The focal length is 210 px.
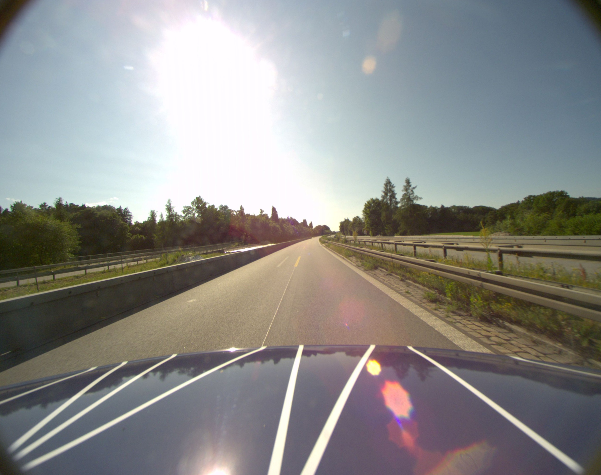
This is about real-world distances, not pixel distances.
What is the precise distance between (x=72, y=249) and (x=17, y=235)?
5.30 meters

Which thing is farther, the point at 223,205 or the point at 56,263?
the point at 223,205

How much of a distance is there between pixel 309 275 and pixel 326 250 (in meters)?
15.6

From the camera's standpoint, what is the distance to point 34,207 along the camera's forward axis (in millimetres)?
24840

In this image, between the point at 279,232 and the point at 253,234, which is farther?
the point at 279,232

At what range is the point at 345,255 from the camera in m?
14.6

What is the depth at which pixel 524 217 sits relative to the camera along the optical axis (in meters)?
20.0

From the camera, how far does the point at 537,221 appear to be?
18.2m

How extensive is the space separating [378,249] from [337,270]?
175 inches

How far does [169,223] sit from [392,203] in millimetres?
54728

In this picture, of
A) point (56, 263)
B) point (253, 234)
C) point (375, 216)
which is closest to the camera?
point (56, 263)

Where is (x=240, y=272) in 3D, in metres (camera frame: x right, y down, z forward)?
(-3.08, 1.63, 10.58)

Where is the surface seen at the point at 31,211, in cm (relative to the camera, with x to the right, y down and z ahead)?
(-3079, -318, 2408)

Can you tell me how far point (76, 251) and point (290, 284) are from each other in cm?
3881

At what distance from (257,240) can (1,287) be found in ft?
143

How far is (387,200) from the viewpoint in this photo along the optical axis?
5195 centimetres

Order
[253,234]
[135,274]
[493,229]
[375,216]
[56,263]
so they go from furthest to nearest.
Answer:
[375,216], [253,234], [56,263], [493,229], [135,274]

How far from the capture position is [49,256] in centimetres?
2523

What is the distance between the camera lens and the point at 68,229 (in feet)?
83.7

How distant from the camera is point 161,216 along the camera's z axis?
48.2 meters

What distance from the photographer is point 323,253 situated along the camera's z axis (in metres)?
20.0

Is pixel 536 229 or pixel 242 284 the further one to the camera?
pixel 536 229

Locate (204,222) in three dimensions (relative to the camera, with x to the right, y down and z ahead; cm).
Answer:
(-2799, -487, 6058)
